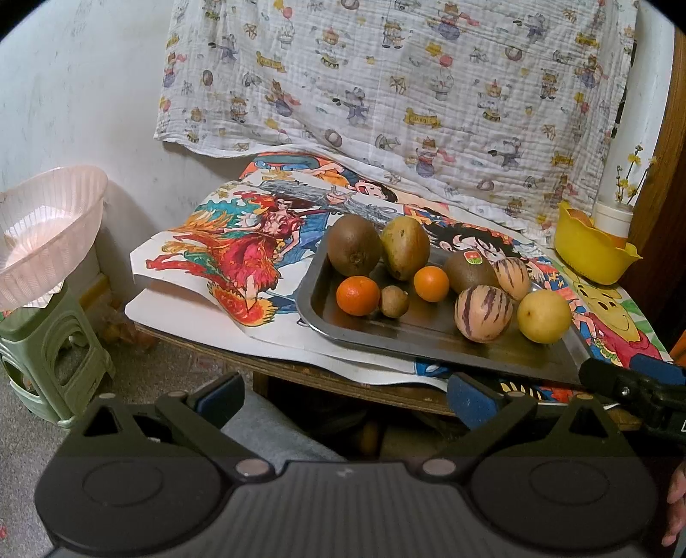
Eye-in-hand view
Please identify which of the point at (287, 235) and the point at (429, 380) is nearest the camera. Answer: The point at (429, 380).
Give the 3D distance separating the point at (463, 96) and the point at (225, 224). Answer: 47.7 cm.
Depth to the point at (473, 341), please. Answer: 26.7 cm.
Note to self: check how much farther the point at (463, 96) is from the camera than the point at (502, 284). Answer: 15.1 cm.
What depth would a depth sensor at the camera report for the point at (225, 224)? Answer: 34.0 cm.
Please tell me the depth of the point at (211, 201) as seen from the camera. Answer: 35.0 cm.
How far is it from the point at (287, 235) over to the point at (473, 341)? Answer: 22.8 cm.
